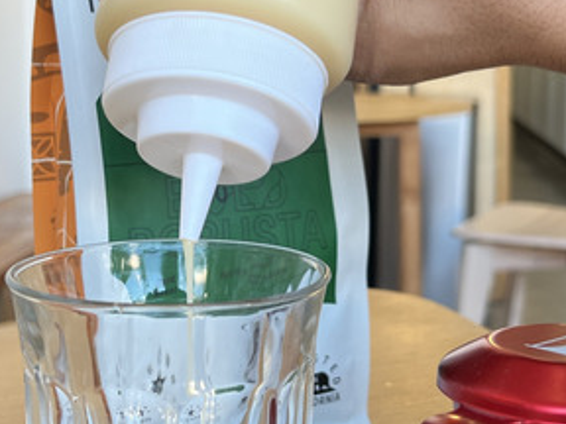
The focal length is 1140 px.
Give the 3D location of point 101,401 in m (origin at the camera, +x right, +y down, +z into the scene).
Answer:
(-0.06, 0.06, 0.39)

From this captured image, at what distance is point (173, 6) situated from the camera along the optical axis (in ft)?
1.30

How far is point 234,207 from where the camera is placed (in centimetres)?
57

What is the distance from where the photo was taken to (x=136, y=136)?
411 millimetres

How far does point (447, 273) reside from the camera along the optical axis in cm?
303

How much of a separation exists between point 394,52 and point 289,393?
0.17 meters

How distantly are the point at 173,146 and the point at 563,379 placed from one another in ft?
0.51

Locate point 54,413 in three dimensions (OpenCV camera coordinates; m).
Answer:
(-0.08, 0.07, 0.40)

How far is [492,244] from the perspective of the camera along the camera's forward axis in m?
2.07

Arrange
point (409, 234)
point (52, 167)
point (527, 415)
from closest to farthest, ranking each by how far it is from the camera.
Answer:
point (527, 415) → point (52, 167) → point (409, 234)

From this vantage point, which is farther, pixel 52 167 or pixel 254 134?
pixel 52 167

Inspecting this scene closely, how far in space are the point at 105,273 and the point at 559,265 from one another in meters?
1.72

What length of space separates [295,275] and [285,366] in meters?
0.03

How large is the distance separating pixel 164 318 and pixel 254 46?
99 millimetres

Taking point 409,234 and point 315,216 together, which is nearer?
point 315,216

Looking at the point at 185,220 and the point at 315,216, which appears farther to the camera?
the point at 315,216

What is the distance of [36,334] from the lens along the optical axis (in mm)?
387

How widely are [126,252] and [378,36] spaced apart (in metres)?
0.15

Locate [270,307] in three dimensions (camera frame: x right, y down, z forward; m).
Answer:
(0.00, 0.03, 0.37)

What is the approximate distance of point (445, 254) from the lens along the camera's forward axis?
3.06 meters

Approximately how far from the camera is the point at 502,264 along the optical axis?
2081mm

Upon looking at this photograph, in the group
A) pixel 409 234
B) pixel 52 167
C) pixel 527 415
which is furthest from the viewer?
pixel 409 234

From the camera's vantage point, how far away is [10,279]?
390 millimetres
